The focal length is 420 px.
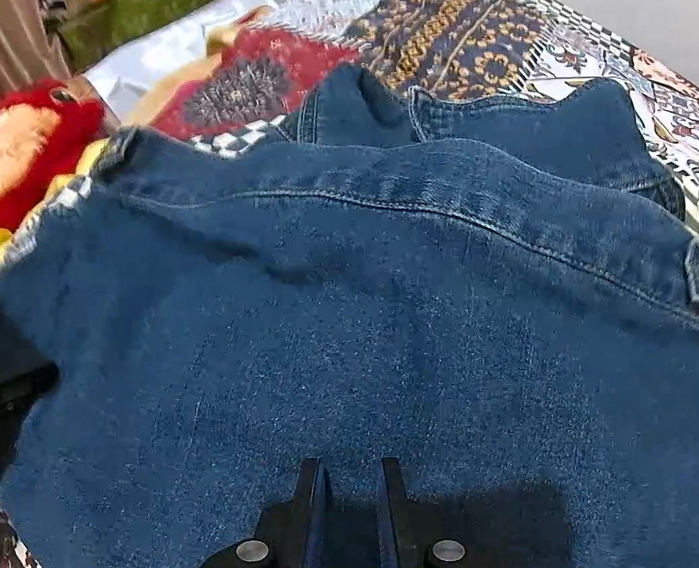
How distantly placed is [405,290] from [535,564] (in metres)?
0.10

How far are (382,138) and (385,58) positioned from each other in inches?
8.79

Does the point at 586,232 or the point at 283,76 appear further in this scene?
the point at 283,76

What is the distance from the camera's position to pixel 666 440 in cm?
10.4

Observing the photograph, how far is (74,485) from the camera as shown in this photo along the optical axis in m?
0.12

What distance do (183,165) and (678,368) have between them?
25.1 centimetres

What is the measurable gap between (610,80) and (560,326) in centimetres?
15.3

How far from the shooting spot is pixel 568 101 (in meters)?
0.18

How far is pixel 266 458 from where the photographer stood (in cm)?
12.2

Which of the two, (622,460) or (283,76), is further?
(283,76)

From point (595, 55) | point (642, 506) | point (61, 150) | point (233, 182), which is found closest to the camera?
point (642, 506)

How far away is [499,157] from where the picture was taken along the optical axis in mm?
152

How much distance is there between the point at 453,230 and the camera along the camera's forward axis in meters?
0.14

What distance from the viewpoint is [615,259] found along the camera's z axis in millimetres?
133

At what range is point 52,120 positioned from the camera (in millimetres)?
417

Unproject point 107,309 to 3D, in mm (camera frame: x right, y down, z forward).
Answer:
(-117, 8, 177)

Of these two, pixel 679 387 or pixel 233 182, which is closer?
pixel 679 387

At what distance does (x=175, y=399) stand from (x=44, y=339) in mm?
110

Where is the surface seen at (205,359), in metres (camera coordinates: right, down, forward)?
(-0.054, 0.027, 0.146)

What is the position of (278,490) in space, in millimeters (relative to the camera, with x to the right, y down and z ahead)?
(-22, 63, 115)

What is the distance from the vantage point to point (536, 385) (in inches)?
4.74

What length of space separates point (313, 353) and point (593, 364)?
0.318 ft

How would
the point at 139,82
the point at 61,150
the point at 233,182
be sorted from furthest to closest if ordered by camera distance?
the point at 139,82, the point at 61,150, the point at 233,182
